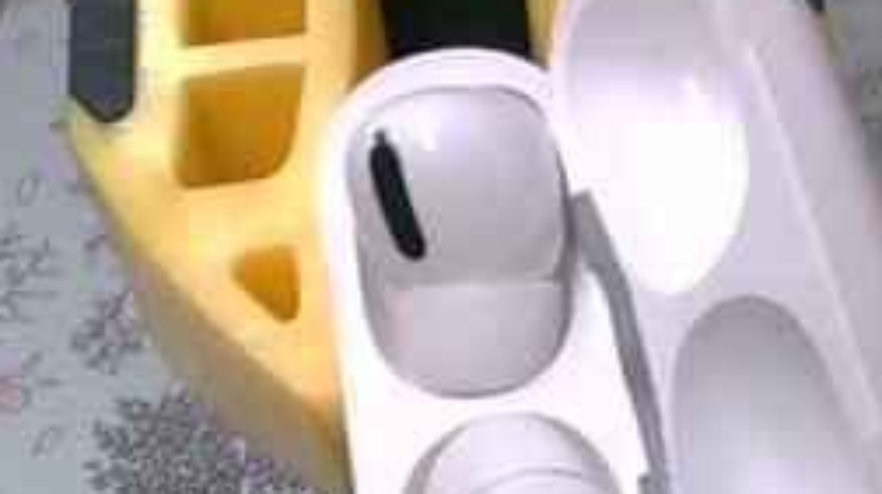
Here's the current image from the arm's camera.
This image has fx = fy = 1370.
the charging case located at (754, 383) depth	8.5 centimetres.
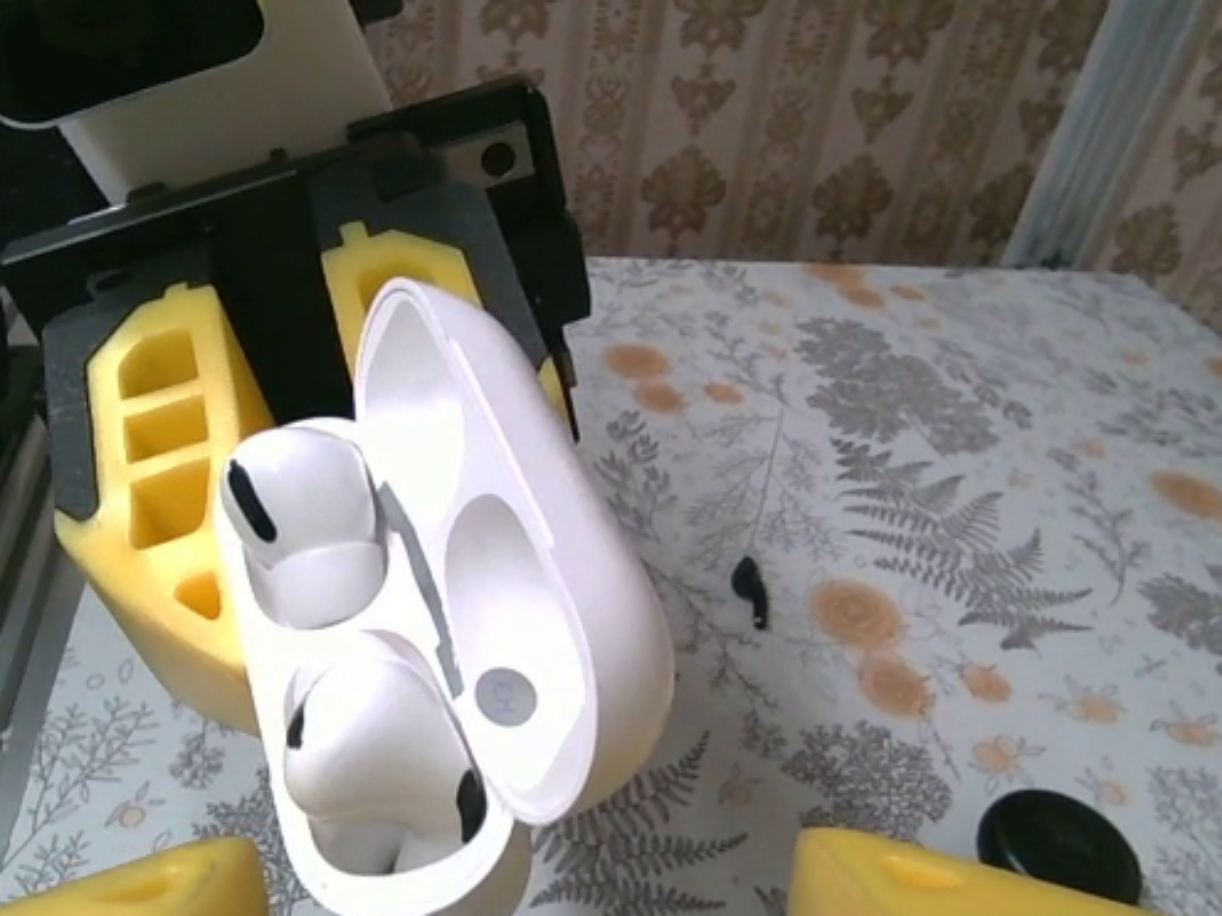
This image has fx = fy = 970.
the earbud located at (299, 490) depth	9.9 centimetres.
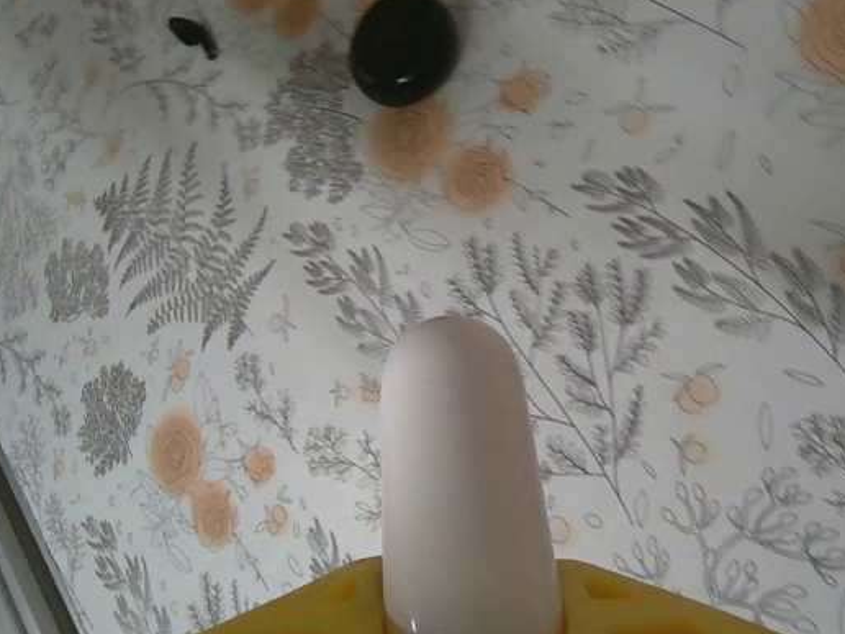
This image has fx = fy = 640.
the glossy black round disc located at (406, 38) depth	25.7 centimetres.
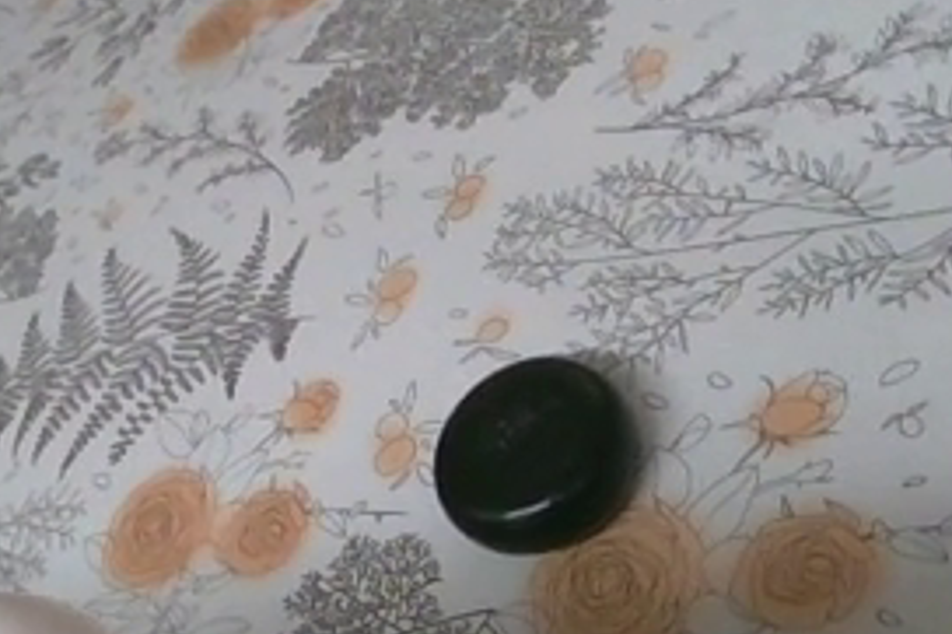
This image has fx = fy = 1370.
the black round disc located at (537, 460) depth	30.8 centimetres.
